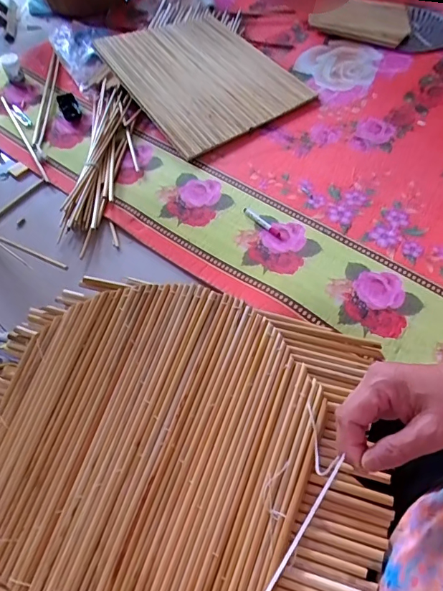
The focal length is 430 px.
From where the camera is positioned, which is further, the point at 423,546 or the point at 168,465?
the point at 168,465

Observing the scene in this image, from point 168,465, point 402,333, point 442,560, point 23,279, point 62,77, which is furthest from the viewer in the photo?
point 62,77

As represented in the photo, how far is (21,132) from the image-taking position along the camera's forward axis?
1.14 metres

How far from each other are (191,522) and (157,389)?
0.13 metres

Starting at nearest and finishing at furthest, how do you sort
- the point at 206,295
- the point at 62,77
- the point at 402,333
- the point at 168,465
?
the point at 168,465 → the point at 206,295 → the point at 402,333 → the point at 62,77

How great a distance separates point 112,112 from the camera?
1.17m

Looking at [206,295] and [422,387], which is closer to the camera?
[422,387]

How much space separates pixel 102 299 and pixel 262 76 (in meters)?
0.92

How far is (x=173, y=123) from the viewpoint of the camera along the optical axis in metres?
1.08

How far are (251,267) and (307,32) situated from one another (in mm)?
858

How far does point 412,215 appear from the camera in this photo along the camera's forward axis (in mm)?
945

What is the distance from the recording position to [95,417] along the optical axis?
44.9cm

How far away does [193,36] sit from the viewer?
1.22 metres

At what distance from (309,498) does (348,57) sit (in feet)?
4.22

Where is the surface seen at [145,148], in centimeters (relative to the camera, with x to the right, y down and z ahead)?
(-19.3, -37.6, 110.1)

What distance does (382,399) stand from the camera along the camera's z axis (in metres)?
0.32

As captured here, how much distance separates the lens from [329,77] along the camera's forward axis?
1155mm

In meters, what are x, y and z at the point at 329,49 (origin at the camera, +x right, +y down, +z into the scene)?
(0.319, -0.725, 1.273)

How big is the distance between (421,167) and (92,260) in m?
0.78

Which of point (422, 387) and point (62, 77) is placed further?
point (62, 77)

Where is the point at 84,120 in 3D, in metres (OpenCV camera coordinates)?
(-0.369, -0.470, 1.160)

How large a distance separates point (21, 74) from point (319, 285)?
3.567 ft

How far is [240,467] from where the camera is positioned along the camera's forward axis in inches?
16.09
